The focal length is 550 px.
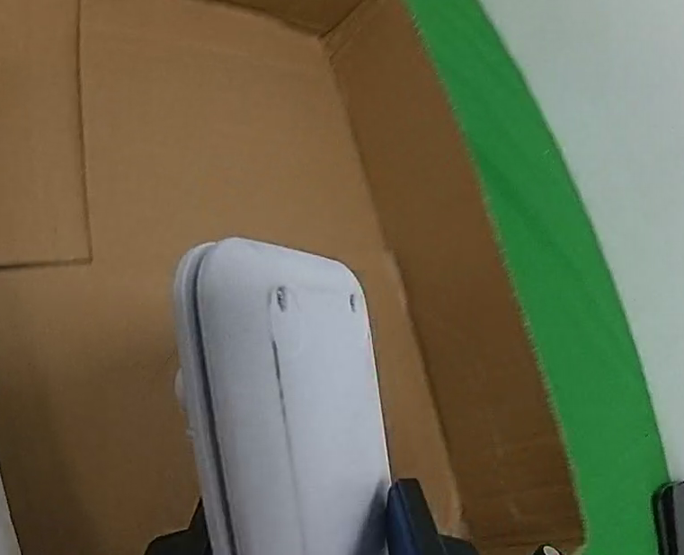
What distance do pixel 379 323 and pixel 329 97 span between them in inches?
5.87

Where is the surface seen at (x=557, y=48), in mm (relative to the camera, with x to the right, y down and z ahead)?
(286, -310, 651)

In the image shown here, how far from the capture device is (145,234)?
0.721 ft

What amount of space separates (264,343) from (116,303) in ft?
0.444

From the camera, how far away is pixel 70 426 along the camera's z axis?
0.171 m

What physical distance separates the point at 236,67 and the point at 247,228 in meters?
0.102

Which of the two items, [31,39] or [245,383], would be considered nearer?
[245,383]

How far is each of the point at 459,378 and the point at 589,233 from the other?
0.420 meters

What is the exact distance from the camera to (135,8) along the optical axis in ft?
0.838

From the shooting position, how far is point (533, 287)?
455 millimetres

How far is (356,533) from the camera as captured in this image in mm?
104

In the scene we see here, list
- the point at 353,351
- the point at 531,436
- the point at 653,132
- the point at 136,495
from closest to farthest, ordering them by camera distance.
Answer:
the point at 353,351 < the point at 136,495 < the point at 531,436 < the point at 653,132

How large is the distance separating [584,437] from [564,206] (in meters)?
0.275

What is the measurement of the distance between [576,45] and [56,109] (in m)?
0.645

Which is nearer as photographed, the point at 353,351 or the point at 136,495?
the point at 353,351

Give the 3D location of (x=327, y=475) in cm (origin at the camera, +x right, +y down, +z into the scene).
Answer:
(-0.2, 3.6, 9.7)

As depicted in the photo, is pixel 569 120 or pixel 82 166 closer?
pixel 82 166

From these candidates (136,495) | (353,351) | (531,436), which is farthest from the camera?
(531,436)

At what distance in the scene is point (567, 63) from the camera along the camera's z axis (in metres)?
0.645

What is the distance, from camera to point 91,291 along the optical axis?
0.640 ft

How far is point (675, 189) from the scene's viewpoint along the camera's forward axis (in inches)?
22.09

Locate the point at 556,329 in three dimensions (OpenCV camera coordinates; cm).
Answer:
(18.8, 4.2, 45.7)

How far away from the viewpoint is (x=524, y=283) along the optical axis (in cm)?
44.5
